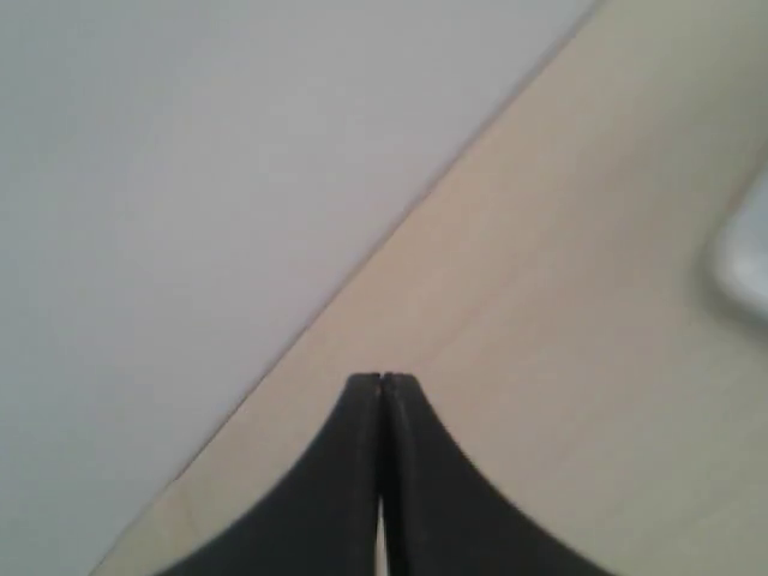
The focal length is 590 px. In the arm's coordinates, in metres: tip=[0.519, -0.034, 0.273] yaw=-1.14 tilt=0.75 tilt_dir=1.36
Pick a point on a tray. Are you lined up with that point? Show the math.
Tray: at (744, 257)
Where the gripper would land if lowered vertically: (679, 340)
Gap right in the picture ≈ 0.036 m
Gap up in the picture ≈ 0.049 m
Picture right, in the arm's axes = (cos(yaw), sin(yaw)) = (cos(-1.14), sin(-1.14)) = (0.418, -0.909)
Picture up, in the arm's axes = (-sin(yaw), cos(yaw)) = (0.909, 0.418)
Move = gap right * picture right + gap up * picture up = 0.036 * (0.418, -0.909) + 0.049 * (0.909, 0.418) = (0.060, -0.012) m
New position = tip + move = (0.519, -0.034) + (0.060, -0.012) = (0.579, -0.046) m
Length of the move = sqrt(0.060^2 + (-0.012)^2) = 0.061 m
Lined up (within 0.02 m)? 0.061 >= 0.02, so no
